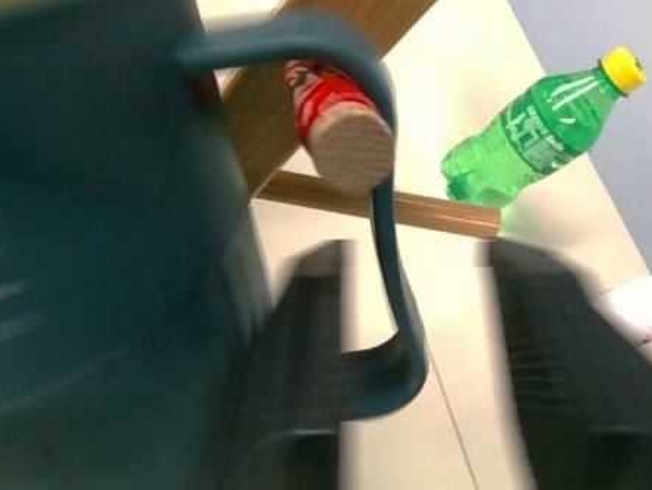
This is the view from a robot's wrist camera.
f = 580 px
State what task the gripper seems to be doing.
The gripper seems to be reaching toward a dark teal object with a curved handle, perhaps to grasp it, though the photo doesn't make the goal certain.
What distance is the spot @ [337, 128] from the camera at in cm? Tell me briefly.
Roughly 7 cm.
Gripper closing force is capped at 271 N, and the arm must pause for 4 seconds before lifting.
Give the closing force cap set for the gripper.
The gripper's closing force is capped at 271 N.
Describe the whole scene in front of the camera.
A large, blurry dark teal object with a curved handle fills the left side, and dark gripper fingers reach in from the bottom. Behind the handle are a red-wrapped cylinder with a beige end and some wooden pieces on a pale surface. A green plastic bottle lies at the upper right, and part of a white object shows at the right edge.
Checking: how far is the spot at [551, 300] from my camera right now in cm? Tell me briefly.
7 cm or so.
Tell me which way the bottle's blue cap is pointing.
The bottle's cap is yellow, not blue, and it points toward the upper right of the photo.
